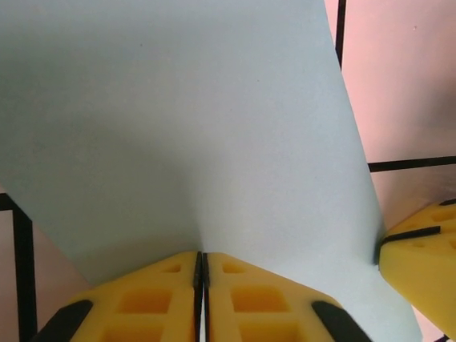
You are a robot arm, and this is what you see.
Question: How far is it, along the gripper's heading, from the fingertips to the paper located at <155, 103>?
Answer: Roughly 1.2 centimeters ahead of the tips.

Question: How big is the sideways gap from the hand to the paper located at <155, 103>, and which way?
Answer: Should be 1.3 centimeters left.

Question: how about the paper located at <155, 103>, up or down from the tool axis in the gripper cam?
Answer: Nudge it up.

